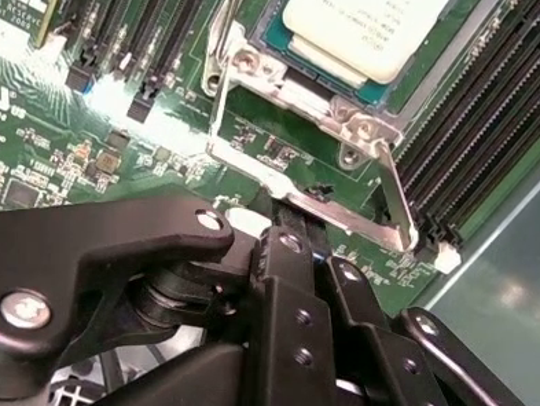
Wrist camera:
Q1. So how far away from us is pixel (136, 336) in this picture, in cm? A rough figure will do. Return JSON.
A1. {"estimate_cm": 10}

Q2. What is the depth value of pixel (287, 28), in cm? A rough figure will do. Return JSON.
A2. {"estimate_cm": 17}

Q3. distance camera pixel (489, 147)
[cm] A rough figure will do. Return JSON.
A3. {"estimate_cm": 20}

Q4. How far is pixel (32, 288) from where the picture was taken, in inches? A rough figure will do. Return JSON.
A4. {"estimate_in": 3}

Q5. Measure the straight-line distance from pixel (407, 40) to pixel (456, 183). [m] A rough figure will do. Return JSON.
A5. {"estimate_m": 0.06}

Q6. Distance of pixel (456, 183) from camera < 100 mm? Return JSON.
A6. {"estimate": false}

